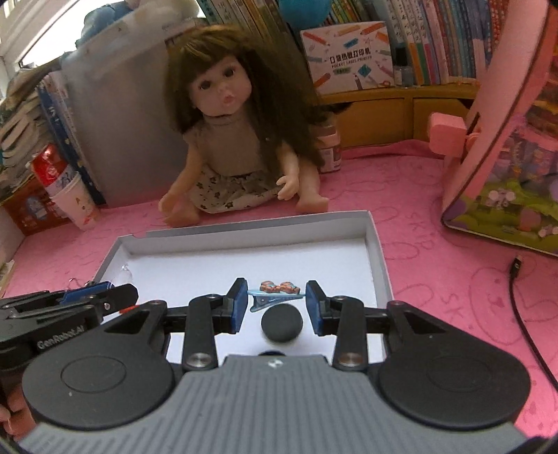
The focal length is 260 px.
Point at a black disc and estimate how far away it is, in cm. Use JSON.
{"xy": [281, 320], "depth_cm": 19.7}
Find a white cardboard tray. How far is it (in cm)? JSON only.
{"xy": [336, 249], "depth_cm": 24.2}
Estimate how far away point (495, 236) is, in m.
0.19
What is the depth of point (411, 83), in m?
0.29
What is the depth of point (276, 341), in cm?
18.8
